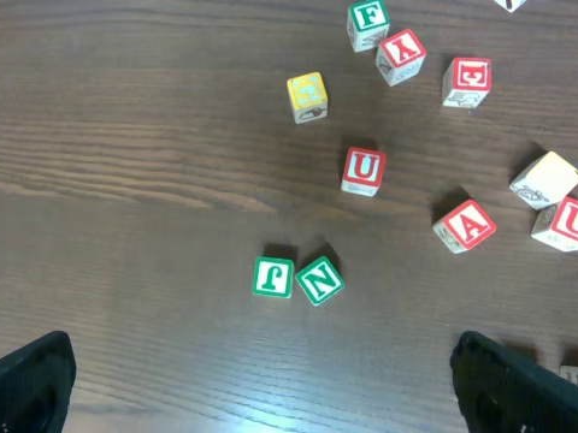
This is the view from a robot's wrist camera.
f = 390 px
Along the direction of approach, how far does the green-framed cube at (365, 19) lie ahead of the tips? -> Still 32.1 centimetres.
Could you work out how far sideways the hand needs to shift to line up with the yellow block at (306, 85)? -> 4.2 centimetres right.
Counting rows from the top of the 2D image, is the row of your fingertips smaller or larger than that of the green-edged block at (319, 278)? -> The row number is larger for the fingertips.
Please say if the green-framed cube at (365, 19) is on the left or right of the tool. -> I'd say right.
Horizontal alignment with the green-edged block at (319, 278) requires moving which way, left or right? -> Going by the photo, right.
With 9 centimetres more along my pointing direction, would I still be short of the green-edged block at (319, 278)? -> Yes.
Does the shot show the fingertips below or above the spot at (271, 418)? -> In the shot, the fingertips are above the spot at (271, 418).
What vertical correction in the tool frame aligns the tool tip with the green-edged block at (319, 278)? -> It's 10.7 centimetres down.
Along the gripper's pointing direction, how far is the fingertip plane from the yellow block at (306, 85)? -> 28.9 centimetres more.
